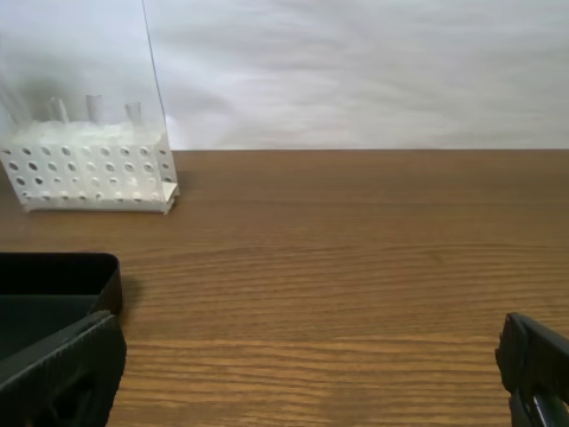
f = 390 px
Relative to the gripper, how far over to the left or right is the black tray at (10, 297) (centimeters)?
It's 27.8 cm to the left.

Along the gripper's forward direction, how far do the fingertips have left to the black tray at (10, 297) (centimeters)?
15.8 cm in the pointing direction.

